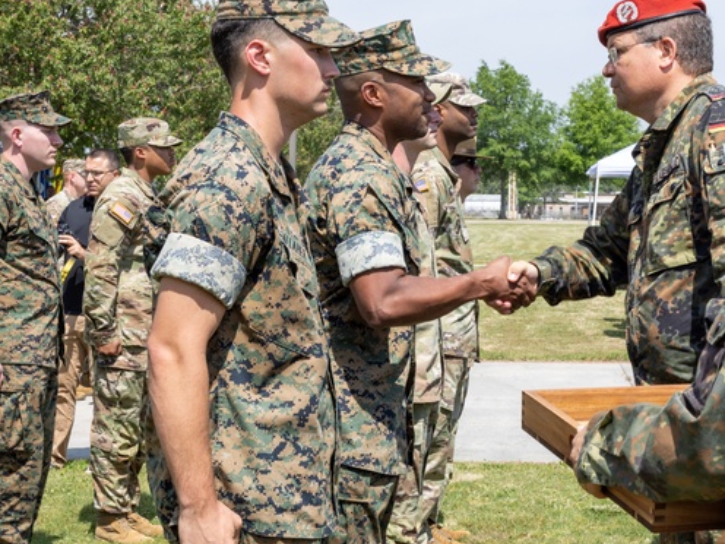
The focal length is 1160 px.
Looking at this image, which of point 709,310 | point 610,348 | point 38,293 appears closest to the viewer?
point 709,310

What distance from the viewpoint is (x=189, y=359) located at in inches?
113

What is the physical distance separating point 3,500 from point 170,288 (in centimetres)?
413

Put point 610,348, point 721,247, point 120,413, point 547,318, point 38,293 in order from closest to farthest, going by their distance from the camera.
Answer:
point 721,247 → point 38,293 → point 120,413 → point 610,348 → point 547,318

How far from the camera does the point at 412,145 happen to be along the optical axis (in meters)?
7.05

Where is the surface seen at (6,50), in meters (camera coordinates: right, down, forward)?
(-6.82, -4.24, 22.40)

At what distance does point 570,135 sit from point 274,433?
77807mm

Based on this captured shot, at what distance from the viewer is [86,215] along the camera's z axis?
35.7 ft

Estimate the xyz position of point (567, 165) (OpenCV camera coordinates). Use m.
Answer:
(13.87, -7.14, 78.68)

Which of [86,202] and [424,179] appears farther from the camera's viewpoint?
[86,202]

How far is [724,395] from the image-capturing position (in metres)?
2.07

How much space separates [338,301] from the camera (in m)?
3.94

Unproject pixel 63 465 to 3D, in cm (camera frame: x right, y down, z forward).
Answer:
(-253, 164, 976)

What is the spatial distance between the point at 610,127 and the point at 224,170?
75.5 meters

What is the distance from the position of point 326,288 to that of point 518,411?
330 inches

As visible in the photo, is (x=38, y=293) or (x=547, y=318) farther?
(x=547, y=318)

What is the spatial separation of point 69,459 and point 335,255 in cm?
693

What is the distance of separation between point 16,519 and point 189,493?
4059mm

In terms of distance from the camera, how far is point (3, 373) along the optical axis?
648 cm

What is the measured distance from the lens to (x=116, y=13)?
893 inches

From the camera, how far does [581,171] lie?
77.9 metres

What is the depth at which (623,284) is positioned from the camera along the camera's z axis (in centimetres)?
456

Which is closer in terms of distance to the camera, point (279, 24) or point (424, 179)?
point (279, 24)
